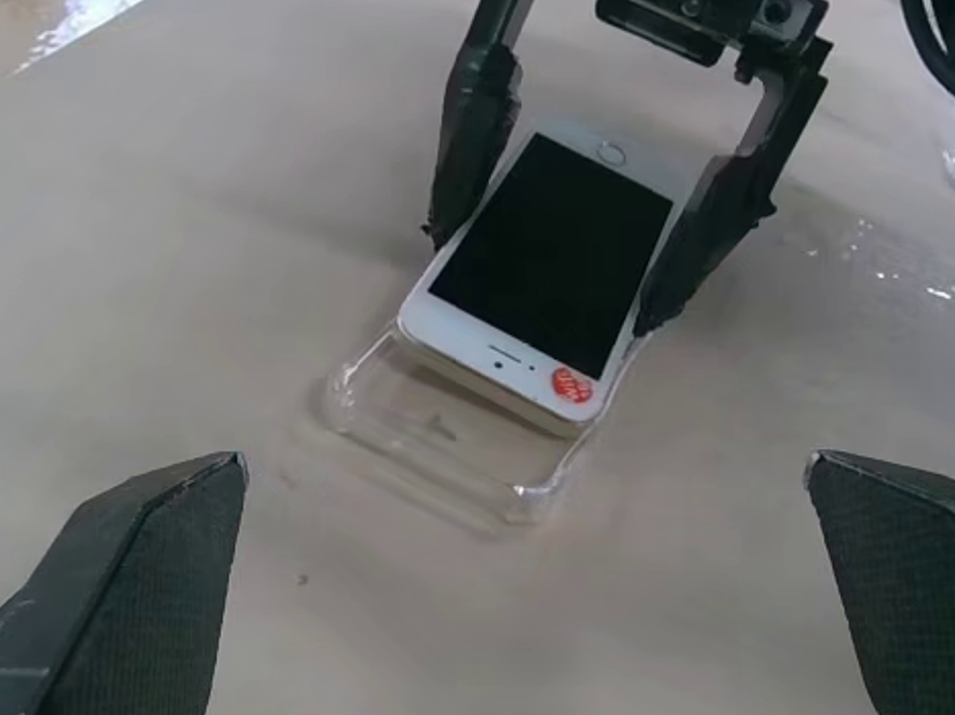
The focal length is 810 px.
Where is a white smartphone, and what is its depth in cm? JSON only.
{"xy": [526, 301], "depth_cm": 20.9}
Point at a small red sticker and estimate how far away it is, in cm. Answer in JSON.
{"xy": [571, 387], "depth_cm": 19.6}
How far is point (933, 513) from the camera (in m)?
0.07
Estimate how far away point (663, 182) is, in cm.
25.4
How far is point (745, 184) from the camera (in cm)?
19.4
